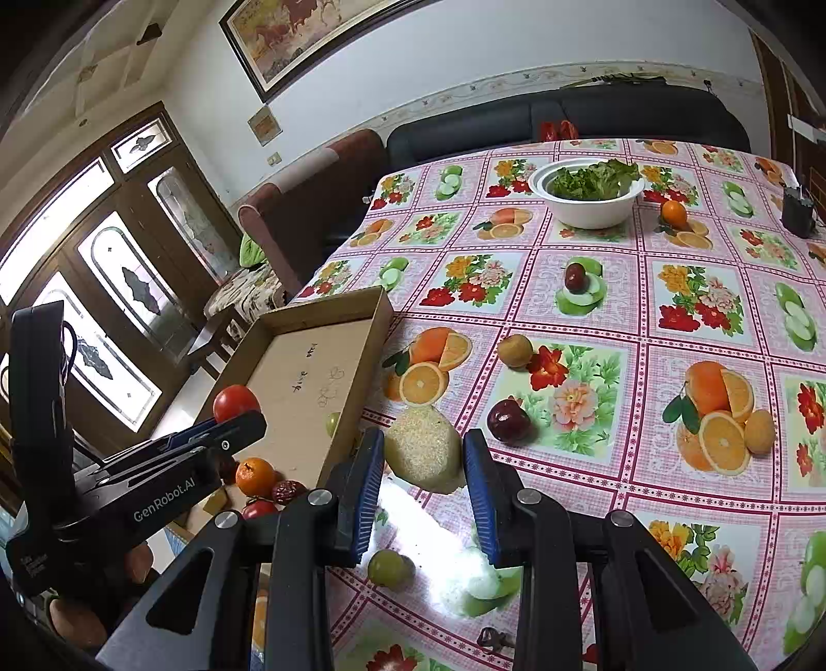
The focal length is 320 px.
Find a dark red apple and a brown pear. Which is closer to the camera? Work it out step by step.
Dark red apple: at (509, 421), depth ~ 19.6 cm
Brown pear: at (515, 350), depth ~ 23.2 cm
Comparison: 19.6 < 23.2
Closer: dark red apple
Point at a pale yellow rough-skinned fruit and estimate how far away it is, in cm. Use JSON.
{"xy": [424, 449], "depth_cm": 11.2}
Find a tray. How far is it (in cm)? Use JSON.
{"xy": [331, 315], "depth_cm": 37.6}
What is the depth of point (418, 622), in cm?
14.0
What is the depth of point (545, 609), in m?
0.039
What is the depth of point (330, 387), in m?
0.305
